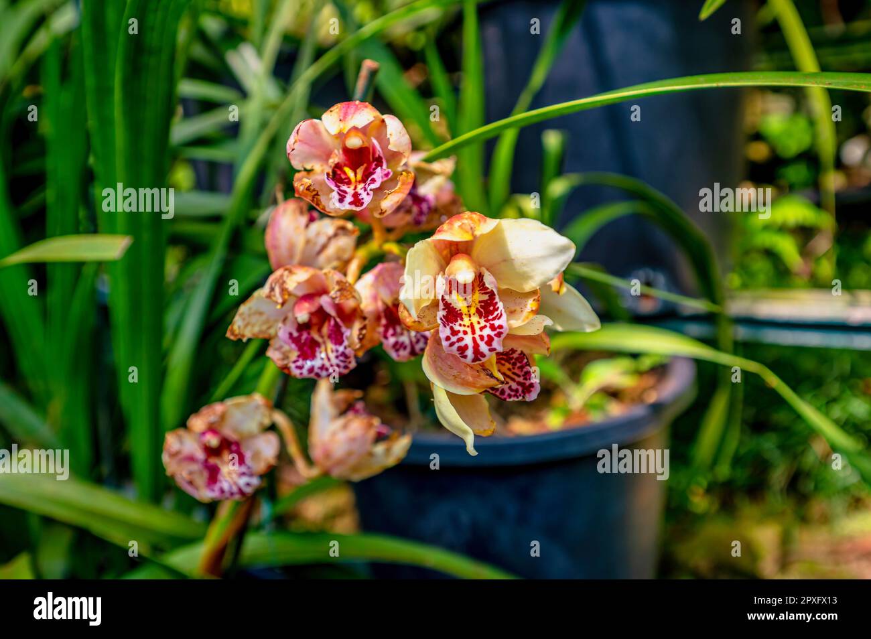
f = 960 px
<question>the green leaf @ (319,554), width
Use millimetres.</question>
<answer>21</answer>
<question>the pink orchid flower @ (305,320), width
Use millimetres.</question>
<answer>72</answer>
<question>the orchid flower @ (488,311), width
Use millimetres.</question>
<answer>107</answer>
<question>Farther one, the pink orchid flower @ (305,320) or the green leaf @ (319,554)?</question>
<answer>green leaf</answer>
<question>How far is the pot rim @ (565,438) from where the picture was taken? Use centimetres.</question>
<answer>79</answer>
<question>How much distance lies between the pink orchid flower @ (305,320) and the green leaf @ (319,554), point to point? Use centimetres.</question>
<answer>24</answer>
